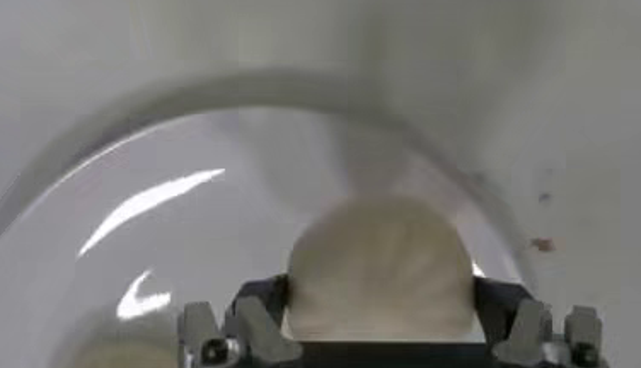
Prompt: How far into the scene is the point at (560, 217), counting from the camera?
Response: Roughly 14.3 in.

Prompt: In this picture, how far from the camera is the point at (635, 258)?
Response: Roughly 14.6 in.

Prompt: What's the length of the vector from the point at (551, 172) to the point at (635, 258)?
Response: Roughly 3.4 in.

Prompt: Is distance camera to the point at (551, 172) smaller than 32 in? Answer yes or no.
Response: Yes.

